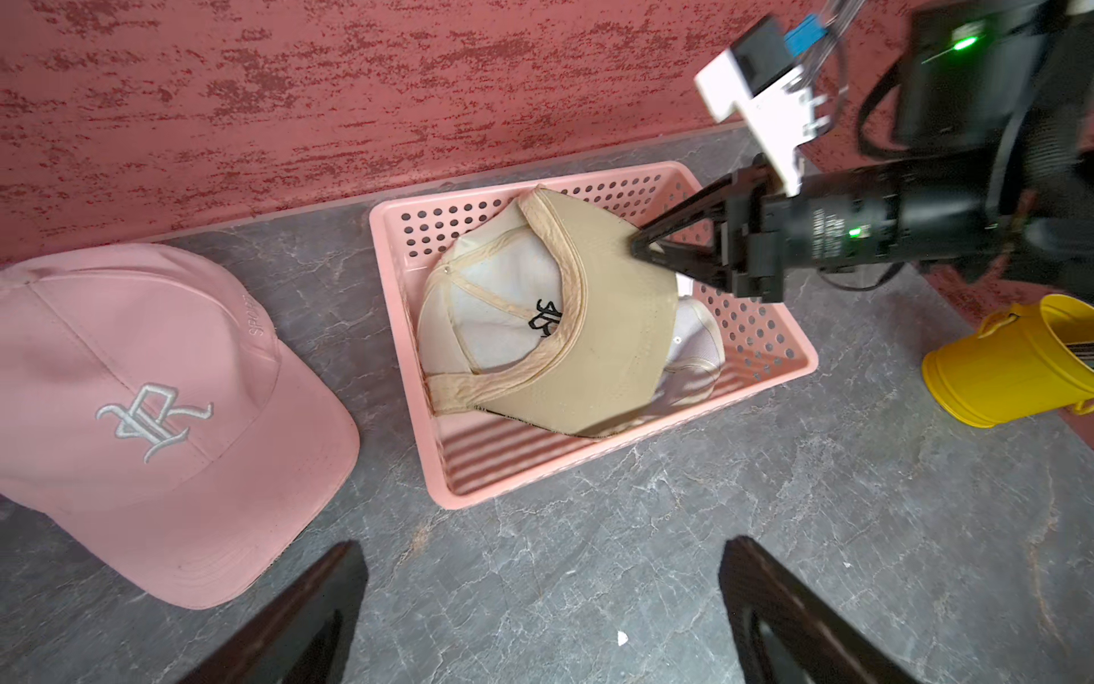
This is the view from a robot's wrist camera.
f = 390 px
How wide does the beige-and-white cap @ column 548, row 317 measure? 8.8 inches
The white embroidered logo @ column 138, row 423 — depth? 9.2 inches
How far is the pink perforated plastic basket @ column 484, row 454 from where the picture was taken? 13.2 inches
